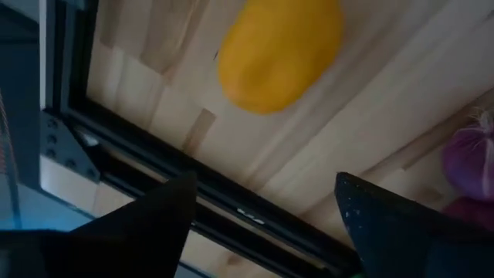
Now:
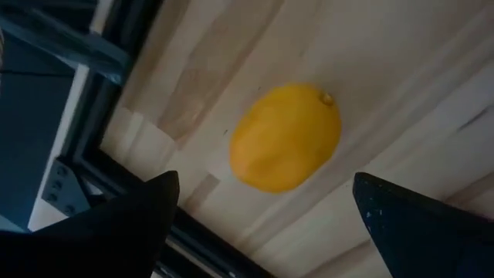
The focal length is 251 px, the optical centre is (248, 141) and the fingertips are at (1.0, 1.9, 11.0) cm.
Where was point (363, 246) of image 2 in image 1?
[376, 168]
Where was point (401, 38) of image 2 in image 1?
out of view
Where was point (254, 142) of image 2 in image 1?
[241, 49]
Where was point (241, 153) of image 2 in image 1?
[229, 63]
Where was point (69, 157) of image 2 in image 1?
[56, 107]
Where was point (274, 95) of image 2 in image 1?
out of view
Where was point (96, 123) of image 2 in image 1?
[74, 62]
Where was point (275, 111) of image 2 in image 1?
[262, 6]
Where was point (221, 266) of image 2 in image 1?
[227, 203]
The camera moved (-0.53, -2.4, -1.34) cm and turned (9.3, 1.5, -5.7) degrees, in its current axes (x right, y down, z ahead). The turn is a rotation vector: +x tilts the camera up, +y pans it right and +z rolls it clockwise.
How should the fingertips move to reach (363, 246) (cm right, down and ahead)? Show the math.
Same point in image 1: (376, 168)
Lens distortion: small
With the camera's turn undone = (376, 168) rotated by (-9.3, -1.5, 5.7) degrees = (367, 222)
Parallax in y = 222 − 246 = -24 px
Pixels from centre = 222 − 141 = 81 px
Depth = (focal length × move down − pixels from centre × move ahead) ÷ parallax = (251 × (-2.4) − 81 × (-1.34)) ÷ (-24) = (-602.4 − (-108.54)) ÷ (-24) = -493.86 ÷ (-24) = 20.6 cm
Right of the camera ≈ 9.5 cm
Down from the camera ≈ 8.7 cm
Offset = (right, down, depth) − fingertips = (9.5, 8.7, 20.6) − (1.0, 1.9, 11.0) = (8.5, 6.8, 9.6) cm
Would the fingertips close on that exact spot? no
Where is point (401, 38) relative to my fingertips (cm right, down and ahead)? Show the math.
Same point in image 1: out of view, so can't triangulate
Depth by eye ≈ 13.6 cm
Right of the camera = (x − centre x) × depth ÷ focal length = (401 − 248) × 13.6 ÷ 251 = 8.3 cm
Down from the camera = (y − centre y) × depth ÷ focal length = (38 − 141) × 13.6 ÷ 251 = -5.6 cm
Offset = (right, down, depth) − fingertips = (8.3, -5.6, 13.6) − (1.0, 1.9, 11.0) = (7.3, -7.5, 2.6) cm
Would the fingertips close on that exact spot? no
